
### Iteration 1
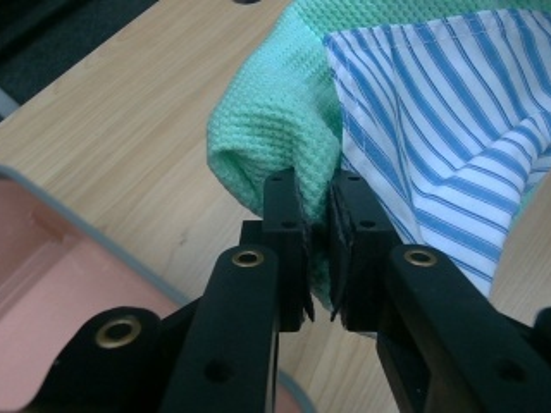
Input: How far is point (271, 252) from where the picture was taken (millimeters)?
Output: 75
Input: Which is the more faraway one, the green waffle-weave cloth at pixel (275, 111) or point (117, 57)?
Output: point (117, 57)
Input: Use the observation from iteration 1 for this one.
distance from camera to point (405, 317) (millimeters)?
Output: 63
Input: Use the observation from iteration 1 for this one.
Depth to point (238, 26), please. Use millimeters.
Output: 404

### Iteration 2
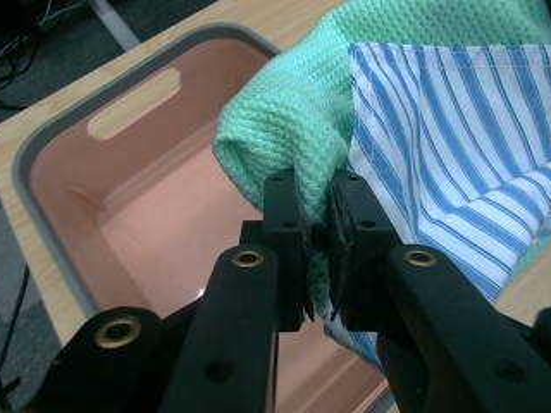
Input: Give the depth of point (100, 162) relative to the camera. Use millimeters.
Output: 304
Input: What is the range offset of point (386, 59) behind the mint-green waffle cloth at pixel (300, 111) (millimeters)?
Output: 40
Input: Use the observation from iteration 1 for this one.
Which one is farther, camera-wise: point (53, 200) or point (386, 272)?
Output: point (53, 200)
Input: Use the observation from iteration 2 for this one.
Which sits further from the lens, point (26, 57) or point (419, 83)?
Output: point (26, 57)
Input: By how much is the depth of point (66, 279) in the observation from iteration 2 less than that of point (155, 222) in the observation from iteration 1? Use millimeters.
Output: 97
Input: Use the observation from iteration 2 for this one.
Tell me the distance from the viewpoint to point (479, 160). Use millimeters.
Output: 130
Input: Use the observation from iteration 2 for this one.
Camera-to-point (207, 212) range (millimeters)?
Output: 311
